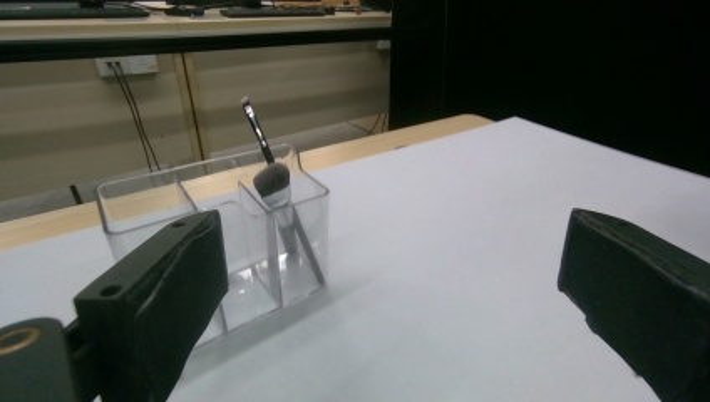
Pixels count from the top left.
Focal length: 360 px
Q1. Which of point (154,374) and point (397,89) is at the greater distance from the camera?
A1. point (397,89)

Q2. What's the distance from my viewpoint to point (241,260)?
A2. 0.223 meters

Q3. Which of these is closer to the viewer: point (545,62) or point (322,285)?
A3. point (322,285)

Q4. Depth reading at point (267,30)?
A4. 1.095 meters

Q5. Point (191,161) — depth?
A5. 1.459 meters

